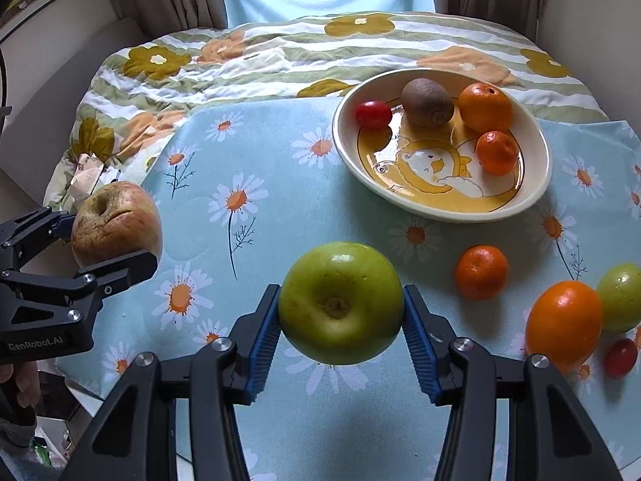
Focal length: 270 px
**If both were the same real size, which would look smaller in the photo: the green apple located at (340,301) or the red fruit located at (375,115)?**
the red fruit

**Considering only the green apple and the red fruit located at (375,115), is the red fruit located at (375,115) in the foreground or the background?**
the background

